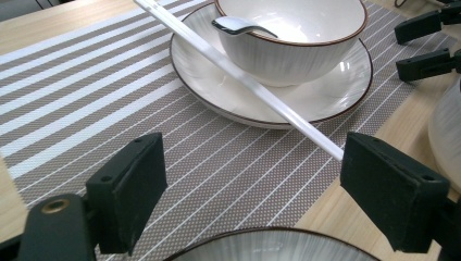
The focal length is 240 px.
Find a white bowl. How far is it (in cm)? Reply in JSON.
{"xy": [318, 27], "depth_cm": 21.5}
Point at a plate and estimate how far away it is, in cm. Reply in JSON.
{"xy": [324, 97], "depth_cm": 21.1}
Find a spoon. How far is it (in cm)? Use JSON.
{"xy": [234, 25], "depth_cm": 13.2}
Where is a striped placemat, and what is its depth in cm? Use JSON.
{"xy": [94, 91], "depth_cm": 21.3}
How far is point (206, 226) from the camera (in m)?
0.152
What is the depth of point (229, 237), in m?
0.112
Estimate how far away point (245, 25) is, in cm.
13.7
